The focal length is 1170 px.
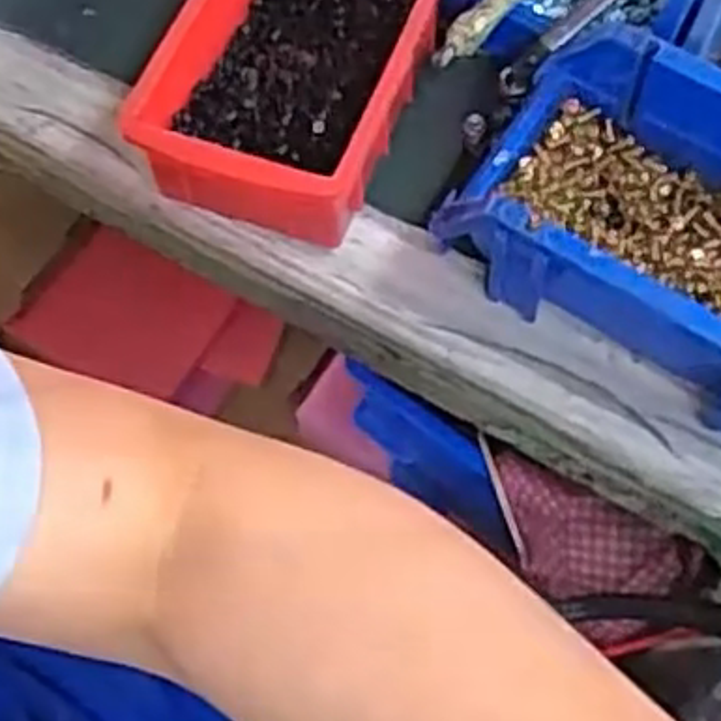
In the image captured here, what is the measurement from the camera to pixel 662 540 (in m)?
0.582

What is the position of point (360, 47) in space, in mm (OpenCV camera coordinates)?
(0, -140, 511)

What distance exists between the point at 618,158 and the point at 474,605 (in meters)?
0.251

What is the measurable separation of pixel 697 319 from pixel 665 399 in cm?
7.1

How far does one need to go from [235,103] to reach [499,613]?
0.280 meters

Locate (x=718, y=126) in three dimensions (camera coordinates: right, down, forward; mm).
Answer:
(139, -91, 448)

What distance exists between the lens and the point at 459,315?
47.3cm

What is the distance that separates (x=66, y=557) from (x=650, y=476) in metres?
0.243

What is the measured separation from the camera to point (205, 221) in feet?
1.610

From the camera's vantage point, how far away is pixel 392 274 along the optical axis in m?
0.485

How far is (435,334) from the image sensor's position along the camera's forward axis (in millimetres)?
468

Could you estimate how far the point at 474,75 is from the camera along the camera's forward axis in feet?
1.703

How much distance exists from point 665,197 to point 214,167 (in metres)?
0.183

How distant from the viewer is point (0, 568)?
0.865ft

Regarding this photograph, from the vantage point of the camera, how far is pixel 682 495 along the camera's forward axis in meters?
0.447

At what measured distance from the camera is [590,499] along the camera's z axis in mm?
589

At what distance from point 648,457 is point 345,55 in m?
0.216

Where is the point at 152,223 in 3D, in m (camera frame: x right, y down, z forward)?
(-0.090, -0.059, 0.499)
